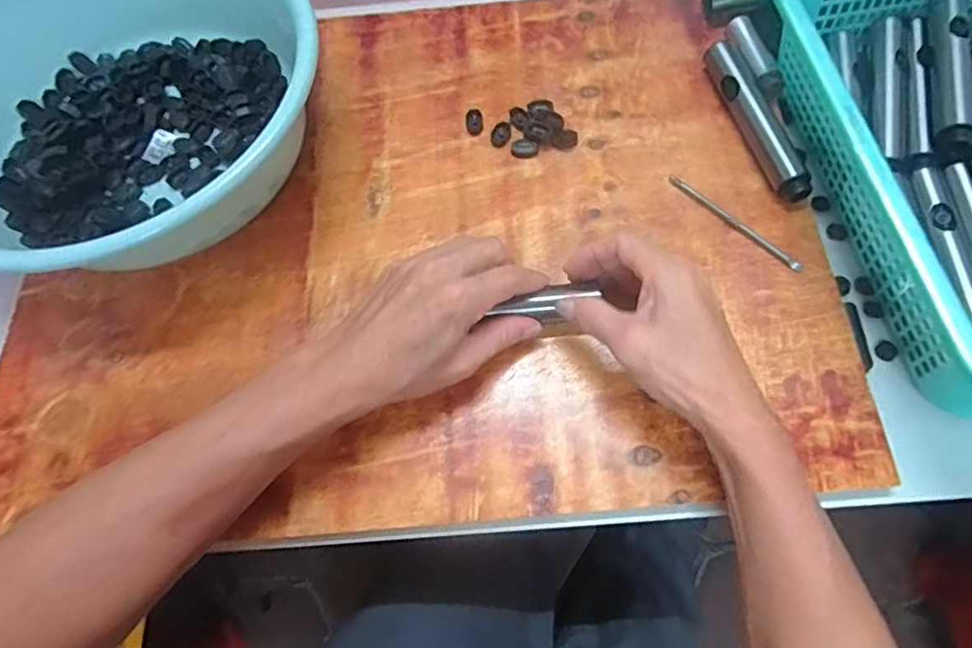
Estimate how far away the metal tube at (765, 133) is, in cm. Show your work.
Opposite edges: (712, 44), (802, 200)
Actual size ≈ 14.5 cm
Size in pixels = sqrt((802 - 712)^2 + (200 - 44)^2) = 180 px
Focal length ≈ 580 px
Depth = focal length * actual size / size in pixels = 580 * 14.5 / 180 = 46.7 cm
